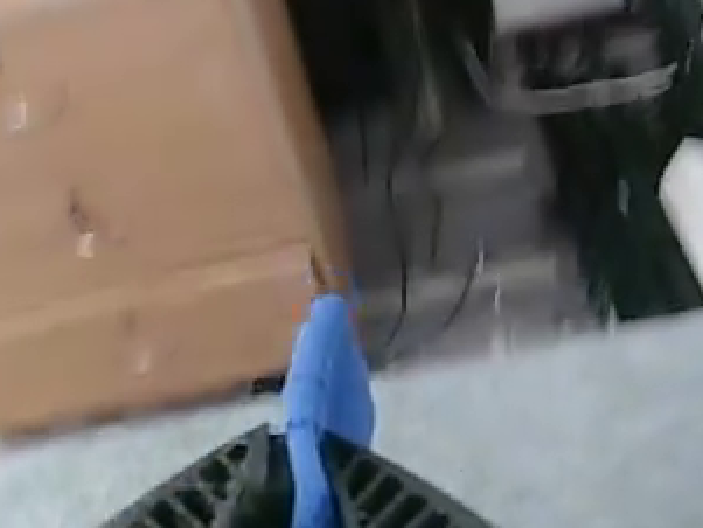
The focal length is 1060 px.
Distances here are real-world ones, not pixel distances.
Measure how far pixel <587, 358> and pixel <108, 117> are from each other.
~69.7 cm
Camera-to-pixel <108, 117> range?
~103.3 cm
From the camera, how far is pixel <587, 358>?
~45.0 cm
Tell me if pixel <505, 421> is farther away than pixel <57, 103>.
No
